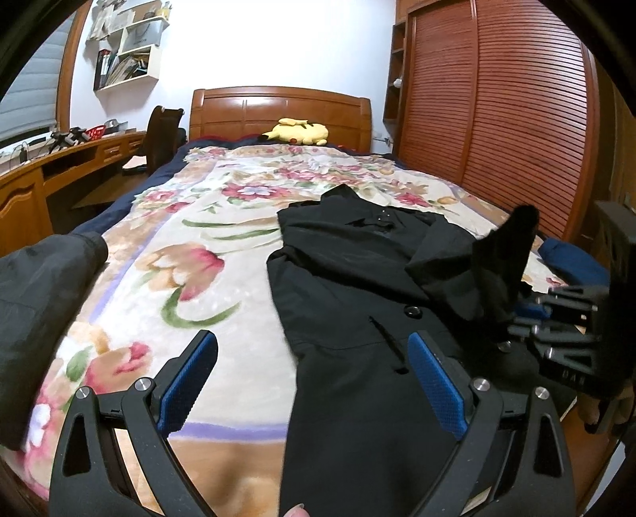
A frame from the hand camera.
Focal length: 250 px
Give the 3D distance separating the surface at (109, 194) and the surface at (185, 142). 75.9 centimetres
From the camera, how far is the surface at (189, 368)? 7.9 centimetres
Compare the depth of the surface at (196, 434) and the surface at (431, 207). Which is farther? the surface at (431, 207)
